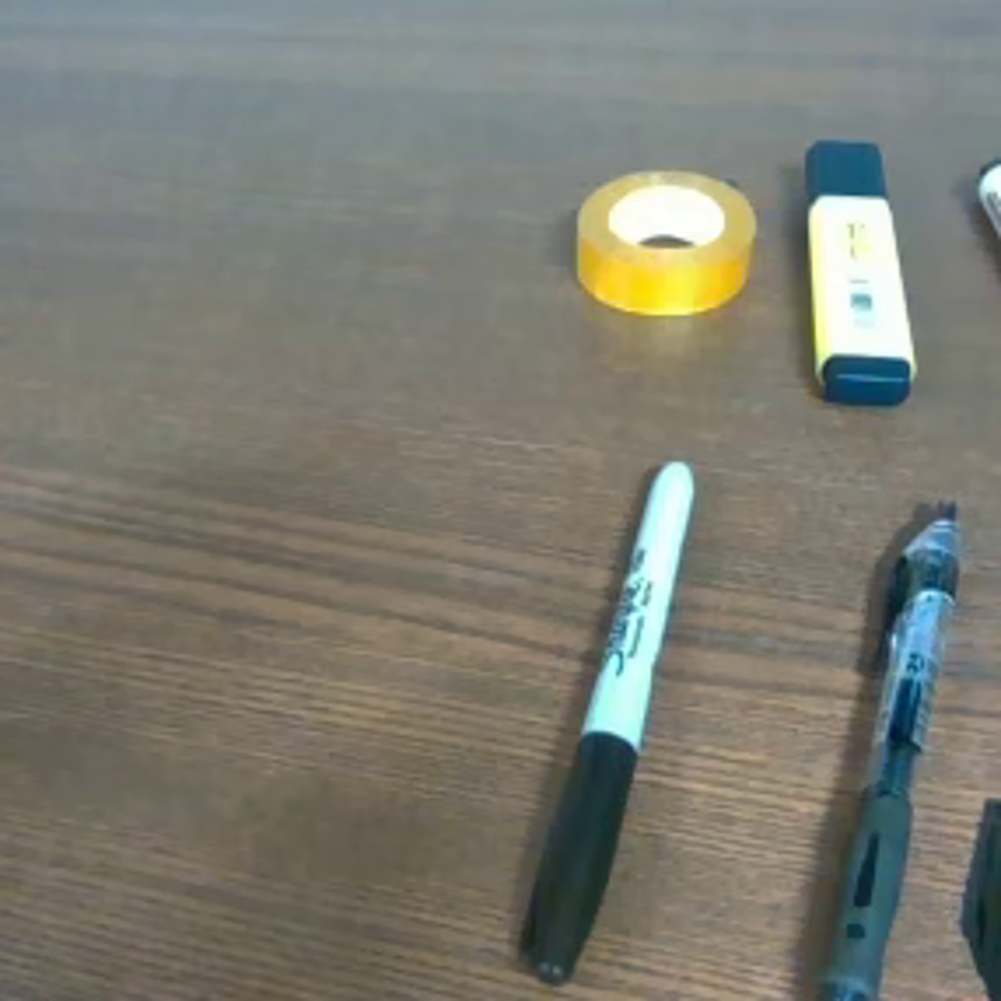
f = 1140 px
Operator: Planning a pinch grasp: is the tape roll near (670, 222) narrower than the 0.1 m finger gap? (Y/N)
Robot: Y
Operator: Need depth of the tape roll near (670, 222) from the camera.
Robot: 36.3 cm
